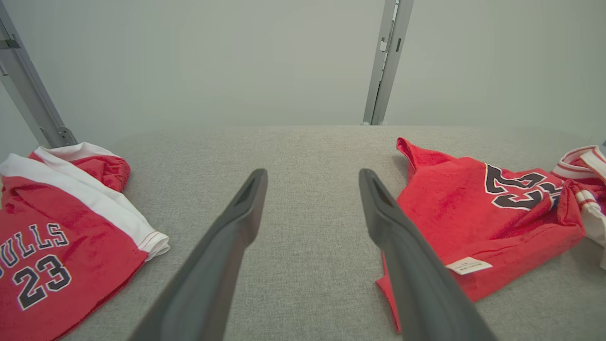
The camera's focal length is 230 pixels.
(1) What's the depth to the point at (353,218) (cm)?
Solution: 25.7 centimeters.
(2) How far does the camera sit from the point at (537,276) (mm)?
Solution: 209 millimeters.
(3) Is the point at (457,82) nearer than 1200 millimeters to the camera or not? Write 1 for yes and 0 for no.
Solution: 1
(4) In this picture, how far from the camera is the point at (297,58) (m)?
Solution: 0.653 meters.
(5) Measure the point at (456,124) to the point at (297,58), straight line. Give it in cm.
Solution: 61.1 centimeters.
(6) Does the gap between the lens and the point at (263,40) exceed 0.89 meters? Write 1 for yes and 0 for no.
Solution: 0
